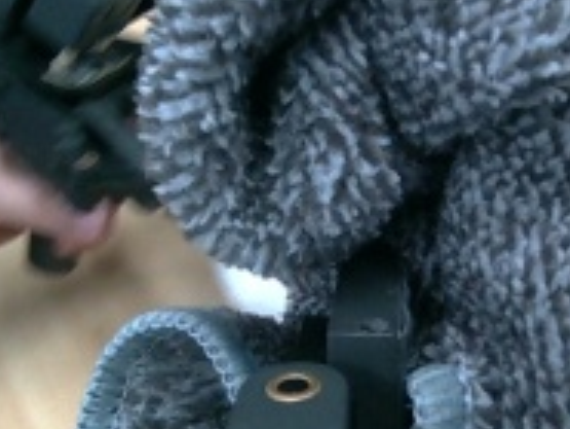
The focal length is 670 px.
direct distance the spot at (325, 174)–the spot at (411, 202) (meters):
0.014
sensor-to-spot at (411, 202) distance (meters):
0.085
the spot at (47, 226) distance from lens (meters):
0.285
the spot at (325, 174) distance to camera (meters):
0.078
dist the spot at (429, 20) to the spot at (426, 149) (meters):
0.015
the spot at (47, 226) / the spot at (420, 331) distance (meters):
0.227
distance from camera to the spot at (426, 149) (meters):
0.077
the spot at (352, 325) camera depth (meters):
0.079
